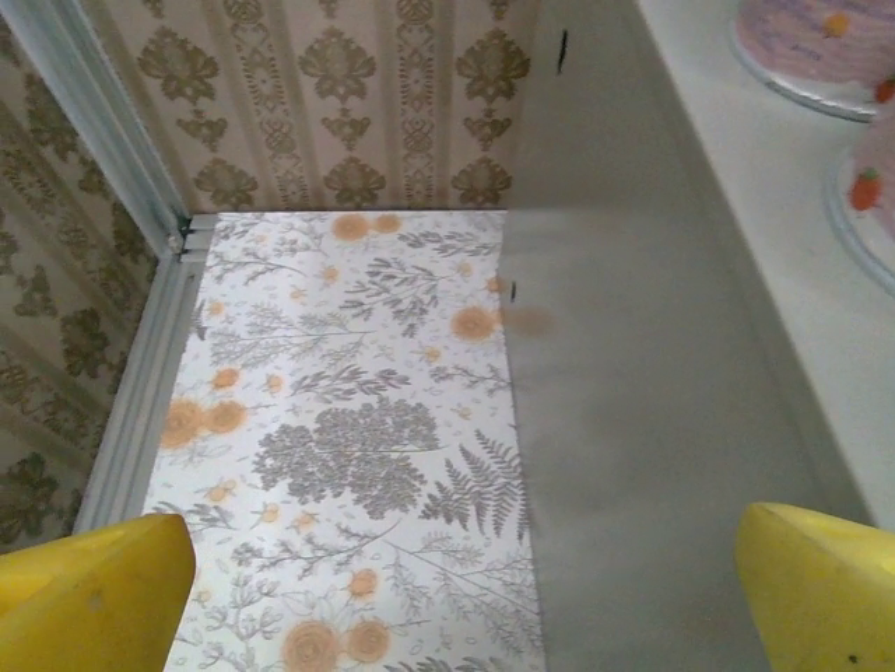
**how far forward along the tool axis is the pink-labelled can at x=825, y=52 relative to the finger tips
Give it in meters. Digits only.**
0.103

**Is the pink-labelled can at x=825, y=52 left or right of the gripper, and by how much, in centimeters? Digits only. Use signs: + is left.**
-10.3

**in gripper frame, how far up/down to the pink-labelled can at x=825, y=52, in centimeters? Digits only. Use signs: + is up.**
7.8

